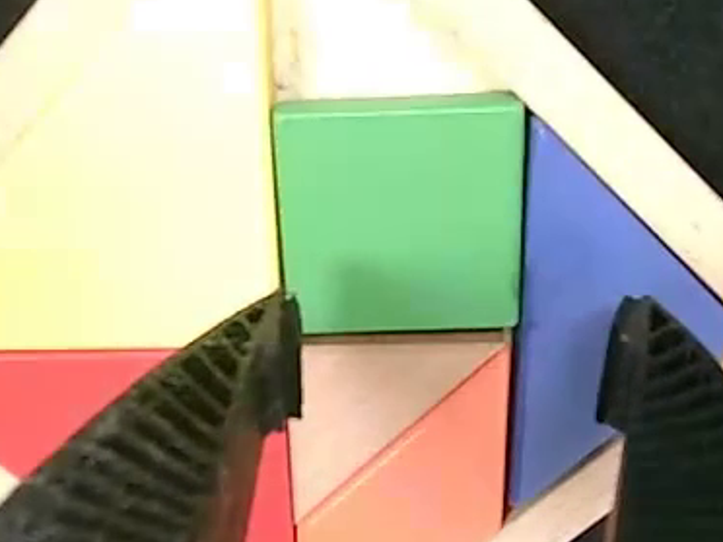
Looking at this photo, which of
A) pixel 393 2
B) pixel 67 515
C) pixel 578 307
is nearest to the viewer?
pixel 67 515

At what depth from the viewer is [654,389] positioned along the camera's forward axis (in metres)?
0.109

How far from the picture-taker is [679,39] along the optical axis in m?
0.128

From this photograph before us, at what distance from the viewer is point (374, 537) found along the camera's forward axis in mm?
163

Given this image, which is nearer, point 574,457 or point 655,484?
point 655,484

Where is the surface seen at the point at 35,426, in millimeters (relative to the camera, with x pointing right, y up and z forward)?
(-55, -26, 152)

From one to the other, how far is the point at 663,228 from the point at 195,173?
0.240 feet

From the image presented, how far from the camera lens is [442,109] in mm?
129

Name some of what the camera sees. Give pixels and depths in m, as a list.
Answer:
- square wooden tray [49, 43]: 0.125 m
- red triangle [10, 403]: 0.150 m
- green square block [395, 208]: 0.136 m
- large yellow triangle [127, 218]: 0.137 m

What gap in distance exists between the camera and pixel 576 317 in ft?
0.475

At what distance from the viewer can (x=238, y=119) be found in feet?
0.427

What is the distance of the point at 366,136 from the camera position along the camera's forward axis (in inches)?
5.15

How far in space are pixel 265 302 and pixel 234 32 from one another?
3.9 cm

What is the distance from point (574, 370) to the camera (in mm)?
149

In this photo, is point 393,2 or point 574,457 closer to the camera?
point 393,2

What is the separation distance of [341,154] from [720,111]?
0.058m

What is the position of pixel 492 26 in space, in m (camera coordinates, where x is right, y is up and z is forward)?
(0.019, 0.035, 0.125)

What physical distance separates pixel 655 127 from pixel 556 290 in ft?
0.098
